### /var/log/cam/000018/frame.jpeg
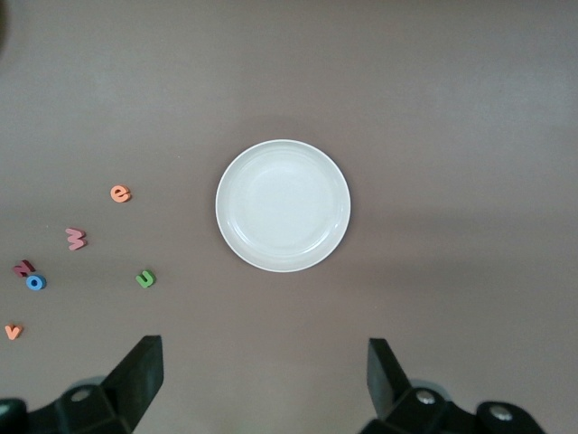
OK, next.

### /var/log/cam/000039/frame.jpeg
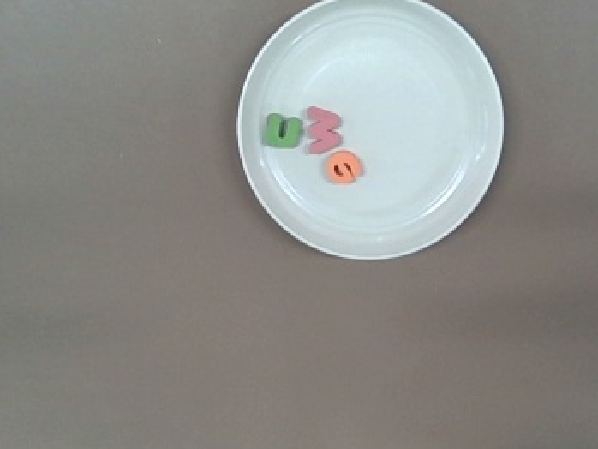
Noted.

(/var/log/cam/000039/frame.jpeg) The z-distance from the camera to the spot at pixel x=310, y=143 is 52.1 centimetres.
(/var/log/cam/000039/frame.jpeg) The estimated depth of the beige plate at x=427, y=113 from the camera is 50.7 centimetres.
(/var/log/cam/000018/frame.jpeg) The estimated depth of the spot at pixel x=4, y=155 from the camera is 52.5 centimetres.
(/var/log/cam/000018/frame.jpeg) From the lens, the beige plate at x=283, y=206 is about 53.4 centimetres away.
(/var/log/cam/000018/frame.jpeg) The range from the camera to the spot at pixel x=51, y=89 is 50.5 centimetres.
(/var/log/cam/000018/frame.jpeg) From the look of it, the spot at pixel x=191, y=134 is 51.7 centimetres from the camera.
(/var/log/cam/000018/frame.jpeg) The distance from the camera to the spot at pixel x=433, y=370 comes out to 59.3 centimetres.
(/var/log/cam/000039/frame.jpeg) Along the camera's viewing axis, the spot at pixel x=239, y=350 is 57.7 centimetres out.
